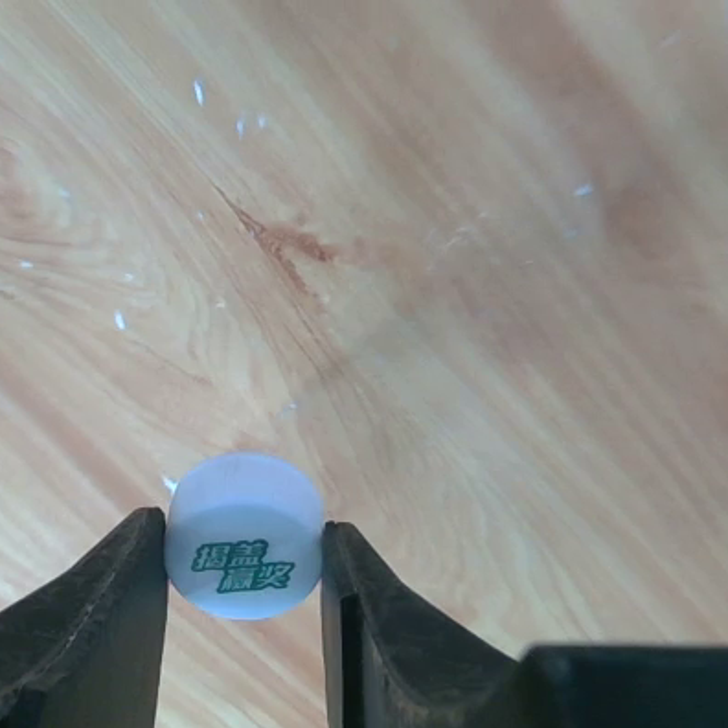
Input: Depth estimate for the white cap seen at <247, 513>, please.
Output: 13 cm
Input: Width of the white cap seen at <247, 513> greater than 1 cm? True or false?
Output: true
